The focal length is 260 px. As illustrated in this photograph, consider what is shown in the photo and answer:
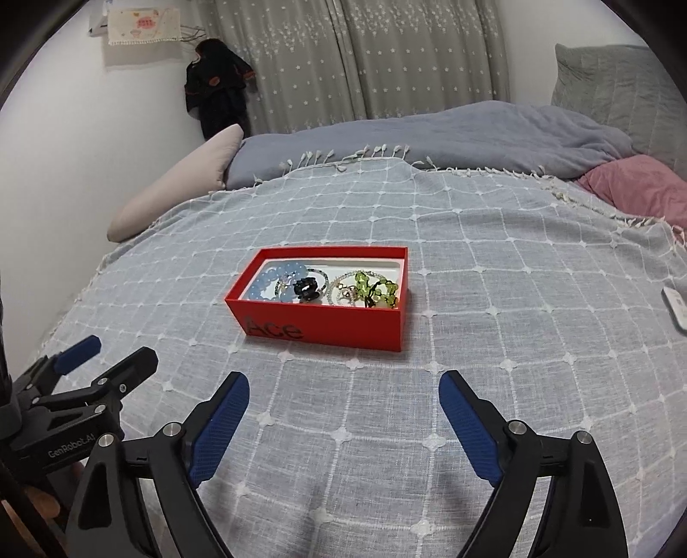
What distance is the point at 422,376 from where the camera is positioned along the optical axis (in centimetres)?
21.9

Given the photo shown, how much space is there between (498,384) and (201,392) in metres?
0.294

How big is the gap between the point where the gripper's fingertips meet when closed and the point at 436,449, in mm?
108

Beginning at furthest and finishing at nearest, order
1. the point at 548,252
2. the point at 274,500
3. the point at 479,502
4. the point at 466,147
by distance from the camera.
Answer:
the point at 466,147
the point at 548,252
the point at 274,500
the point at 479,502

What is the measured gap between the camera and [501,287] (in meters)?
0.275

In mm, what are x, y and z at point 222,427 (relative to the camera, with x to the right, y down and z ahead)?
(-44, 44, 80)

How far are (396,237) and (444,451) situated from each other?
0.990 ft

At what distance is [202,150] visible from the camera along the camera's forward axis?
2.628 ft

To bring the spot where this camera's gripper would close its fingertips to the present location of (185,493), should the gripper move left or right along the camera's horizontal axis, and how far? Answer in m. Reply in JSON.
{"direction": "left", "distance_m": 0.041}

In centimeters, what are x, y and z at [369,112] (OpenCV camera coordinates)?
(19.5, -152.8, 172.2)

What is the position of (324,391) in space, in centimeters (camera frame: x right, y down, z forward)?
(-1.8, 7.9, 22.8)

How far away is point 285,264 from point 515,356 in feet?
0.883

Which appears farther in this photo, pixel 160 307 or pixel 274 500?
pixel 160 307

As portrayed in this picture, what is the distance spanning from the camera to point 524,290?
265mm

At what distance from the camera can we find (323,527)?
0.139 meters

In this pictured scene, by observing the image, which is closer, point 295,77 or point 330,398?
point 330,398

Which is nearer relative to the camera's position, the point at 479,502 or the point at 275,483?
the point at 479,502

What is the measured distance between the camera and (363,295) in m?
0.251

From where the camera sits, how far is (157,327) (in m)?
0.337

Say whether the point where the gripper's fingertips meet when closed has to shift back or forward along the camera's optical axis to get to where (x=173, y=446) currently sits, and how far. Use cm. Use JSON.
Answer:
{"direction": "back", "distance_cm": 7.0}

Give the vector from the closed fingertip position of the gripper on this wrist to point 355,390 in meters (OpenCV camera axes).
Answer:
(0.008, 0.040, 0.093)

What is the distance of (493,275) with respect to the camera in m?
0.291

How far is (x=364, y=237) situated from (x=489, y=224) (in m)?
0.202

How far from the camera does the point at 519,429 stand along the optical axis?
63 mm

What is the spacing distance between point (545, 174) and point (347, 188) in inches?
21.89

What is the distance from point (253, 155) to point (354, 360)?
0.868 m

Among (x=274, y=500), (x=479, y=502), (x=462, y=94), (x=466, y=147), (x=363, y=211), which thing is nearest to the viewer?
(x=479, y=502)
